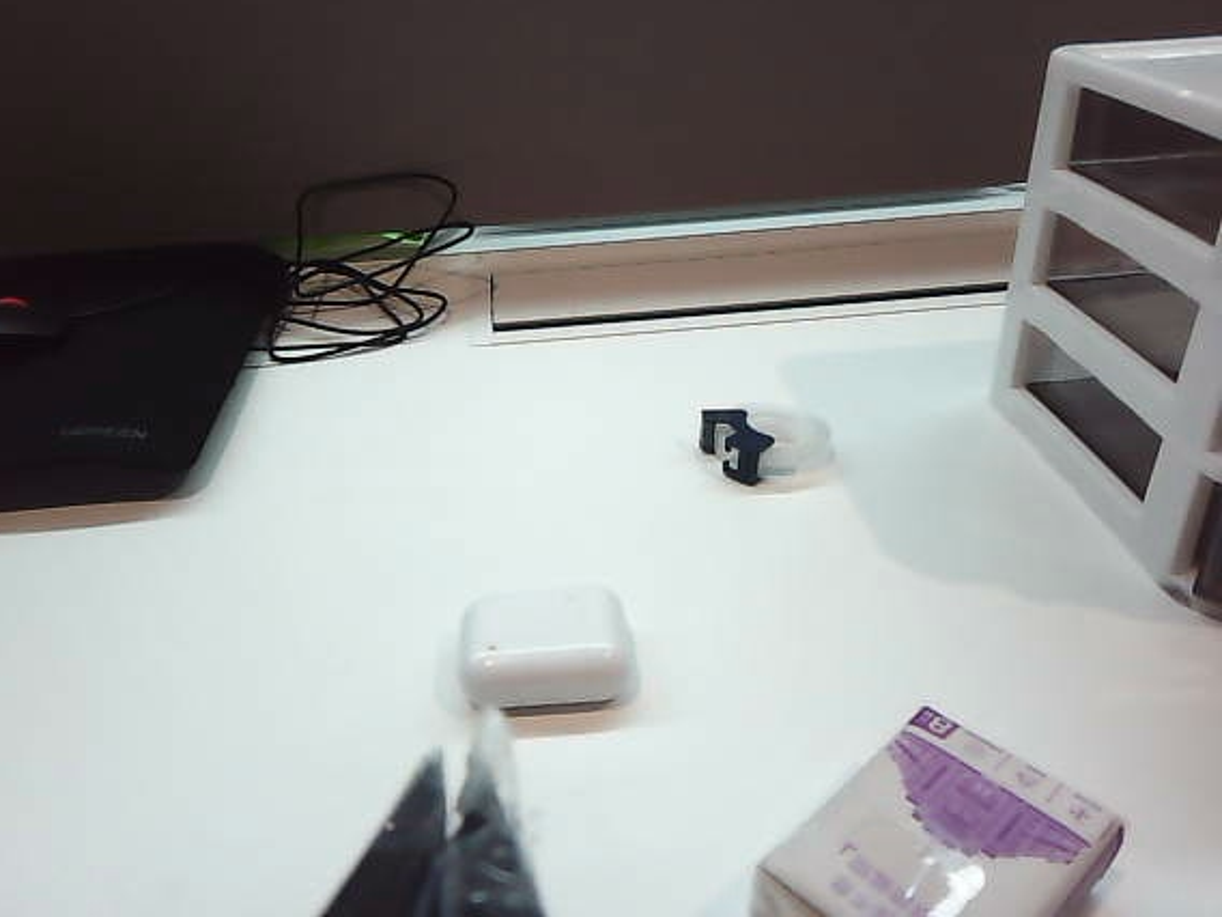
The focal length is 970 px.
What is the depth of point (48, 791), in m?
0.295
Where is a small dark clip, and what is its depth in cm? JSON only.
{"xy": [758, 444], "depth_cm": 41.4}
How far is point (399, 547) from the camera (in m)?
0.390
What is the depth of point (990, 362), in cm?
49.5
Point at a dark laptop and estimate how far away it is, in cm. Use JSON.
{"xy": [37, 390], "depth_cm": 47.4}
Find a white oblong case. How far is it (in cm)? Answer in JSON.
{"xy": [547, 649], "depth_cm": 30.6}
